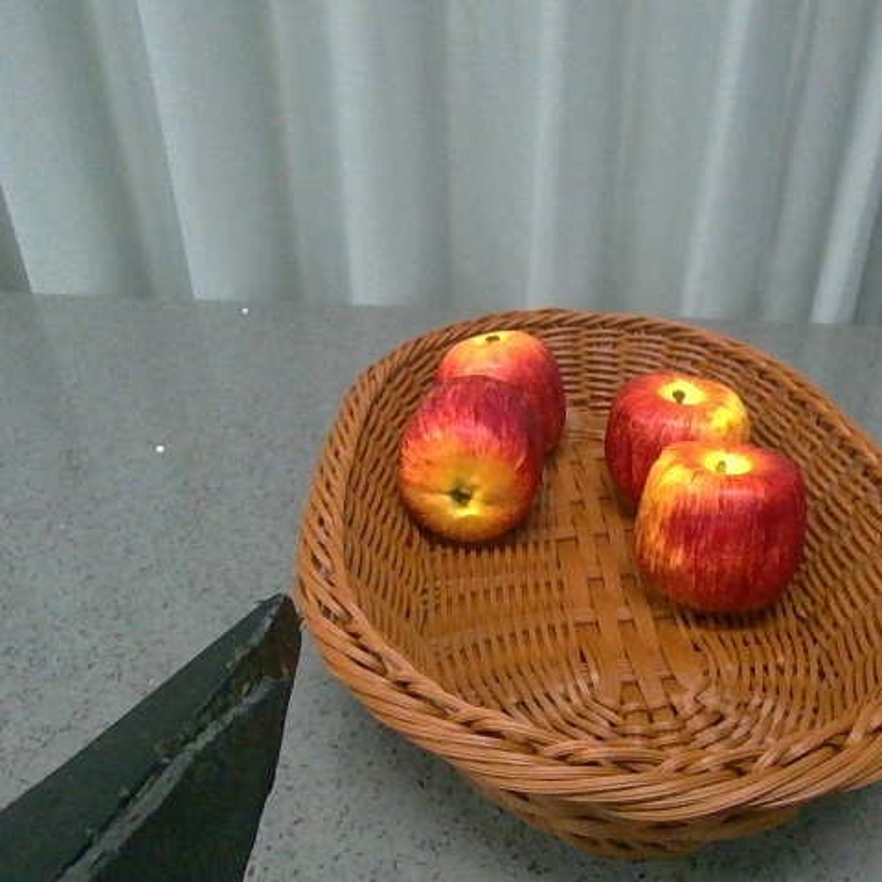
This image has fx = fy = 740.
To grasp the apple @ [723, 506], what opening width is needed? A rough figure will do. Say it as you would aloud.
six centimetres
